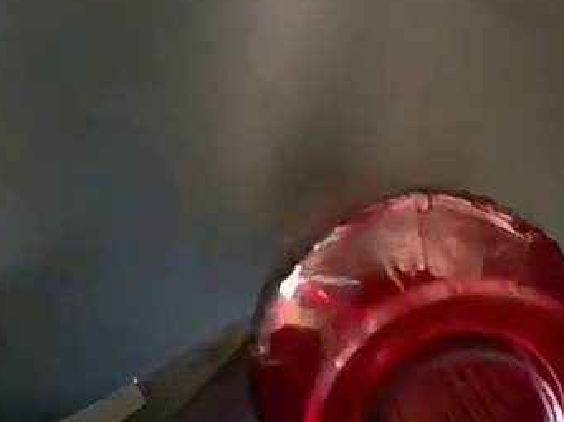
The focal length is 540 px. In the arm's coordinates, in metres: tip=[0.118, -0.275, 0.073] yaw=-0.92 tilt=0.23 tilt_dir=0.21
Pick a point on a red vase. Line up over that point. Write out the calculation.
Red vase: at (442, 381)
Where the gripper would land: (403, 345)
Error right in the picture ~ -0.002 m
Error up in the picture ~ 0.006 m, ignoring height (the point only appears below the landing spot because of the viewpoint)
Picture right, in the arm's axes = (cos(yaw), sin(yaw)) = (cos(-0.92), sin(-0.92)) = (0.606, -0.796)
Picture up, in the arm's axes = (-sin(yaw), cos(yaw)) = (0.796, 0.606)
Move = error right * picture right + error up * picture up = -0.002 * (0.606, -0.796) + 0.006 * (0.796, 0.606) = (0.004, 0.005) m
Target = tip + move = (0.118, -0.275) + (0.004, 0.005) = (0.122, -0.270) m
Distance to move = sqrt(0.004**2 + 0.005**2) = 0.006 m
Already lined up (within 0.02 m)? 0.006 < 0.02, so yes
